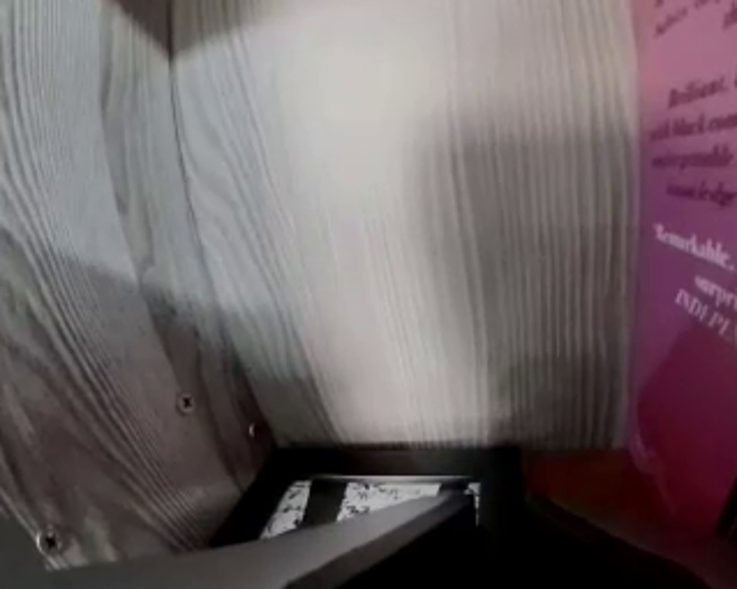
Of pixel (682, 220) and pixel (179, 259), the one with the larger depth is pixel (179, 259).
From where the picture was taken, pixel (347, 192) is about 11 centimetres away.
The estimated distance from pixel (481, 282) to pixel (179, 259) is 10 centimetres.
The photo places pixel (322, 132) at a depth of 11 centimetres.
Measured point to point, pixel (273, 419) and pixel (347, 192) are 10 centimetres apart.
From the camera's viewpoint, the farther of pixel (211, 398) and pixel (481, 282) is pixel (211, 398).
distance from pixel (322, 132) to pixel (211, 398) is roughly 10 centimetres
